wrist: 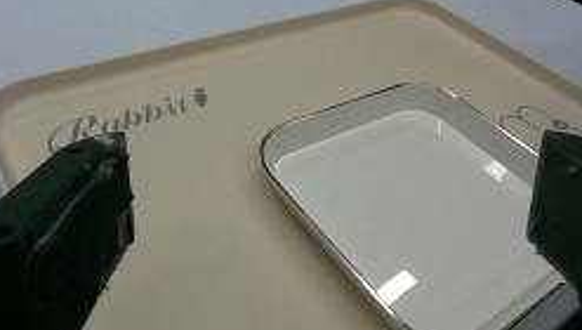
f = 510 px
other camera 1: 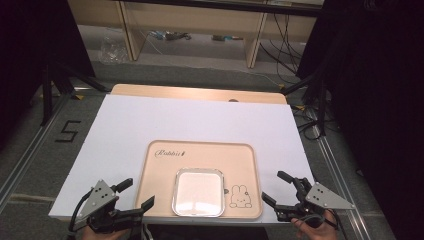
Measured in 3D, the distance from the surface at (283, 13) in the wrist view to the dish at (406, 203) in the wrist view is 223 millimeters.
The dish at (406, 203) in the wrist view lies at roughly 290 millimeters from the camera.
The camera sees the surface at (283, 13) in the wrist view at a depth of 435 millimeters.
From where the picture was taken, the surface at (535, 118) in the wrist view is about 365 millimeters away.
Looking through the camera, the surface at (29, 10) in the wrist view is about 390 millimeters away.
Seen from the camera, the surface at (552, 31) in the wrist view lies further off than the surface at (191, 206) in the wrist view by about 197 millimeters.
